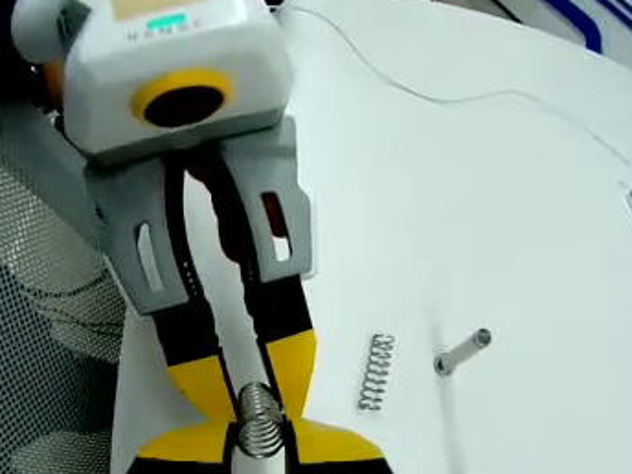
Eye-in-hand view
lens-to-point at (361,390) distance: 9.4in
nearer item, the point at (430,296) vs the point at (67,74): the point at (67,74)
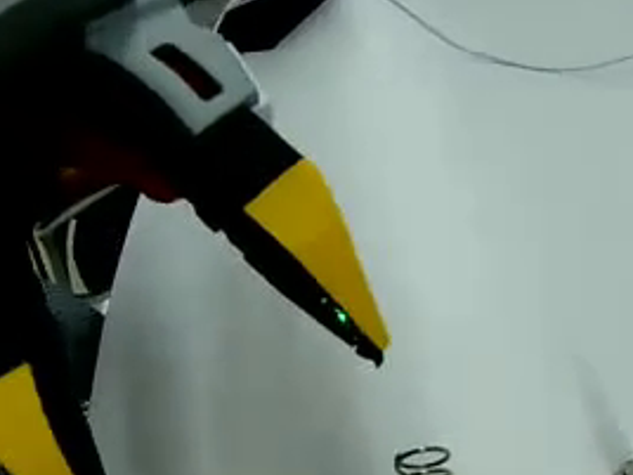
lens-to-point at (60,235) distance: 31.3in
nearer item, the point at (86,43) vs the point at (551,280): the point at (86,43)
